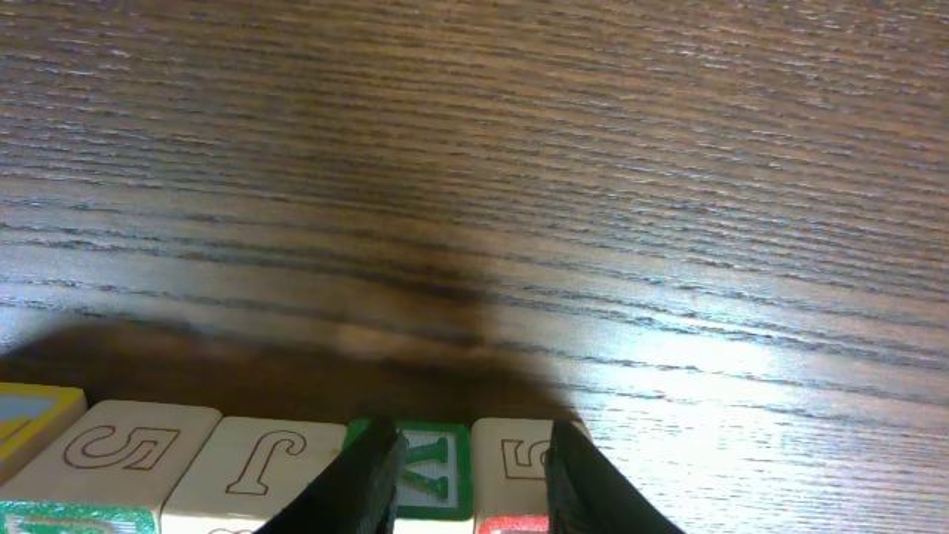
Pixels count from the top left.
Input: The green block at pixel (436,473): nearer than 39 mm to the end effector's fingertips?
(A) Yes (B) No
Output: A
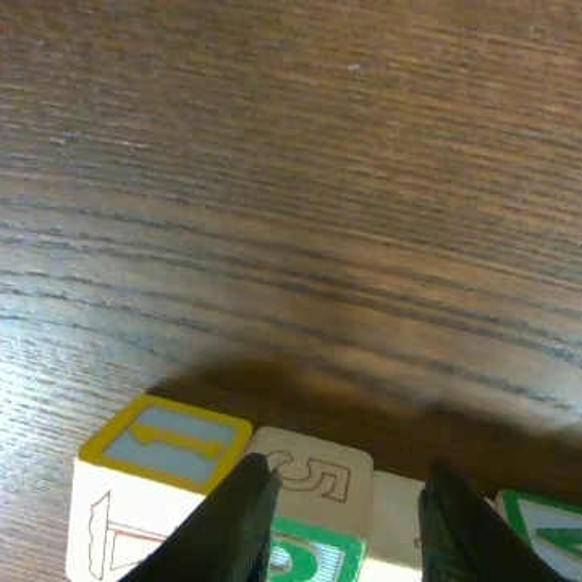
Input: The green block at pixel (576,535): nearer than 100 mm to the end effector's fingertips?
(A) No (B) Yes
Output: B
